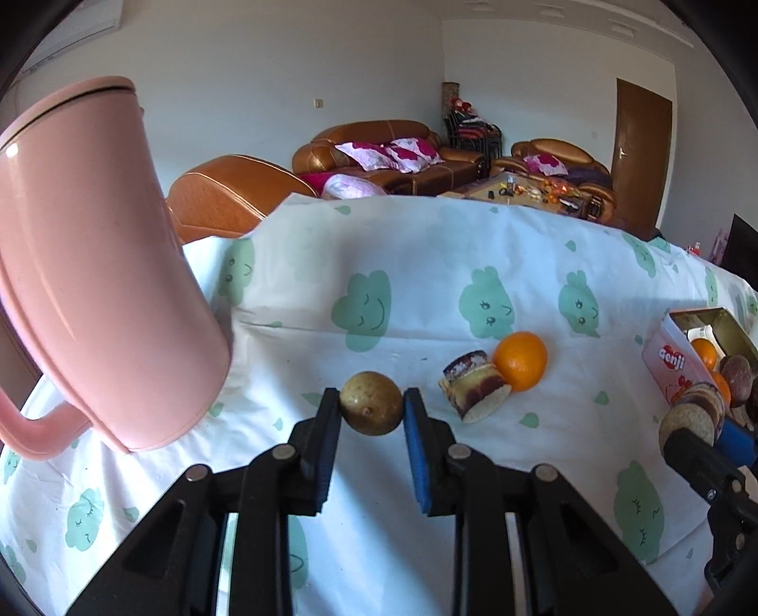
* **estimated width of the small brown round fruit:** 0.9 inches
* **the small brown round fruit depth:** 4.1 inches
